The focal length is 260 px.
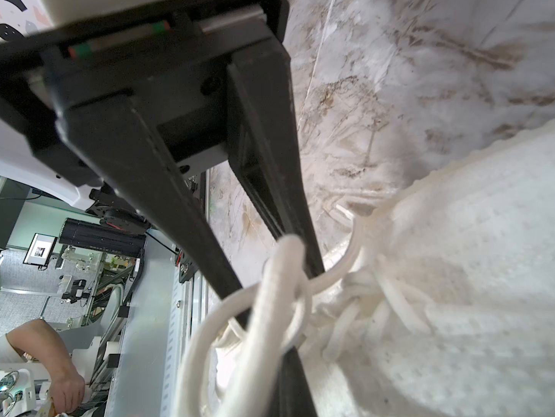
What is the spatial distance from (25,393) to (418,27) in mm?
1043

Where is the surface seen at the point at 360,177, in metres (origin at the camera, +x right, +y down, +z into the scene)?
(0.058, -0.020, 0.177)

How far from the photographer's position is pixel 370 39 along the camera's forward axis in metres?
0.210

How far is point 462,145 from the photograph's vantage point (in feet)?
0.423

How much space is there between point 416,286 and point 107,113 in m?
0.105

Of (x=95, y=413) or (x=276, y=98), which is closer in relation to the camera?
(x=276, y=98)

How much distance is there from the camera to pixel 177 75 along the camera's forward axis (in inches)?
2.90

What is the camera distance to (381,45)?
198 millimetres

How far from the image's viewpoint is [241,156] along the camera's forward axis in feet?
0.385

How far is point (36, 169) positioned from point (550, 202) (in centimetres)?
41.4

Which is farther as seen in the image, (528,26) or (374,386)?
(528,26)

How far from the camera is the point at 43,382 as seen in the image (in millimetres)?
723

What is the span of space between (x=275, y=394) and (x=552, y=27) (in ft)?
0.580

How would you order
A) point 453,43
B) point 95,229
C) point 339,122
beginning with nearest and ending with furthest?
point 453,43 < point 339,122 < point 95,229

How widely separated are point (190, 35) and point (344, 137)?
0.487 ft

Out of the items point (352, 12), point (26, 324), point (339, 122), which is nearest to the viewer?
point (339, 122)

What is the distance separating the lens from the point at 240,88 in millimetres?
81

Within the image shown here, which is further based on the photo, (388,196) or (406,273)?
(388,196)

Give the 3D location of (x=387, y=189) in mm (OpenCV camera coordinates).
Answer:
(68, -11, 157)

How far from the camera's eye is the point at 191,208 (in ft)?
0.233

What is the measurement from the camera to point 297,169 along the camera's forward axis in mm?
88

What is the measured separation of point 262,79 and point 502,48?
13.0cm

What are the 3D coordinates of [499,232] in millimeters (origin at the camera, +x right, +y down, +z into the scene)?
(72, 7, 82)
